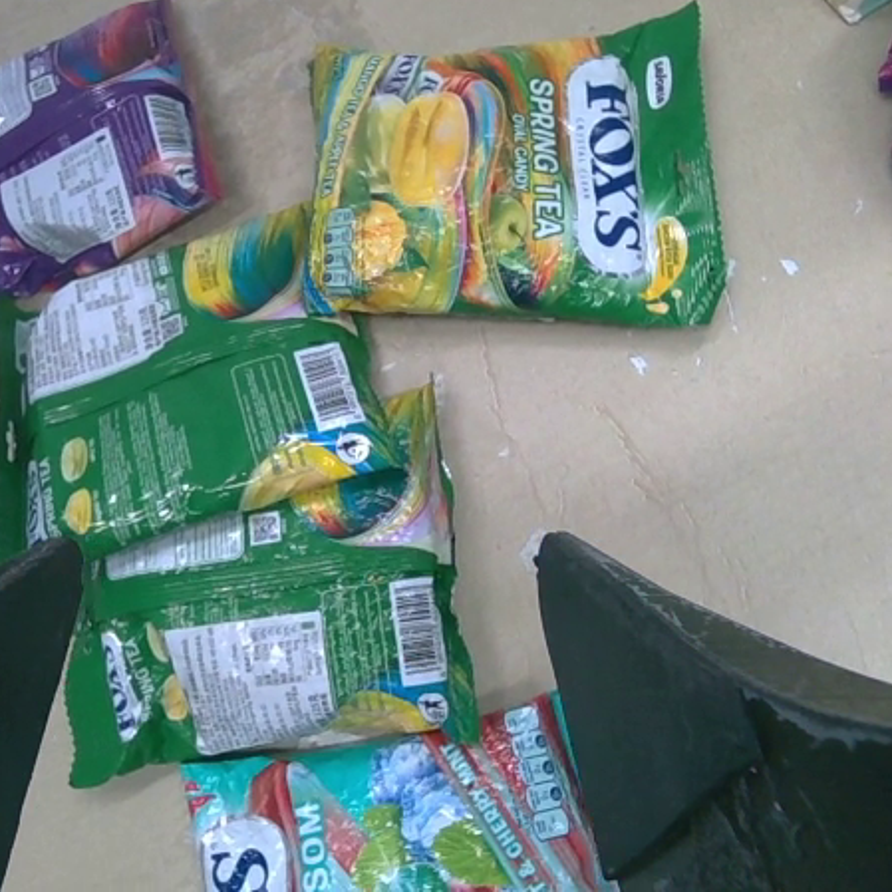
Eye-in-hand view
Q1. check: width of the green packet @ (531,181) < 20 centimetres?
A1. yes

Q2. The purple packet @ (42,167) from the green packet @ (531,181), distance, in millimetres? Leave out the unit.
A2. 214

